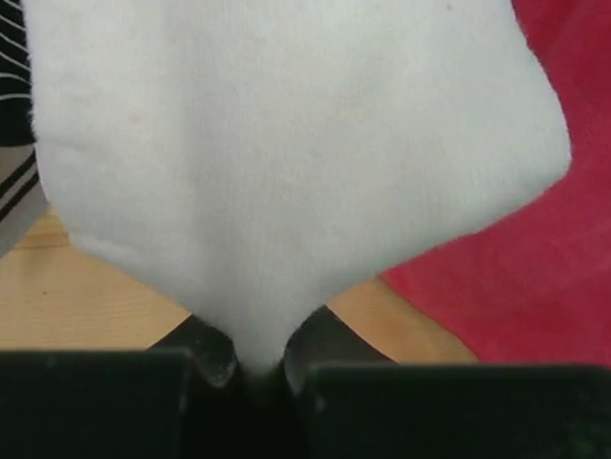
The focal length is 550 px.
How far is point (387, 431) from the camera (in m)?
0.032
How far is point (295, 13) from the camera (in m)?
0.070
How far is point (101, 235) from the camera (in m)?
0.082
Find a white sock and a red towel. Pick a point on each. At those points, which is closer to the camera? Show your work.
White sock: pixel (293, 92), depth ≈ 7.3 cm
Red towel: pixel (587, 276), depth ≈ 34.3 cm
Compare the depths: 7.3 < 34.3
Answer: white sock
